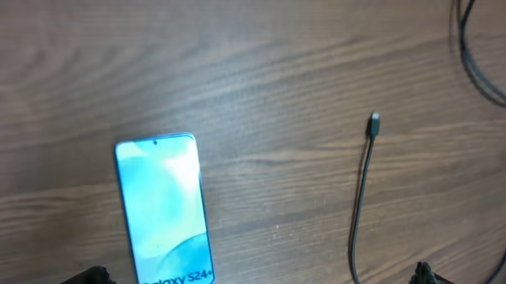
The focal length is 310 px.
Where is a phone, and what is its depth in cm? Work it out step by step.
Location: (158, 164)
Endpoints: (126, 222), (204, 209)
Span in pixels = sqrt((204 - 126)**2 + (222 - 209)**2) = 79 px
Physical span ~ 7.4 cm
Distance from the camera = focal length * physical span / span in pixels = 310 * 7.4 / 79 = 29.0 cm
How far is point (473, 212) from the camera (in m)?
0.45
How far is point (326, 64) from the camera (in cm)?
36.2
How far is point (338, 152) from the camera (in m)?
0.37
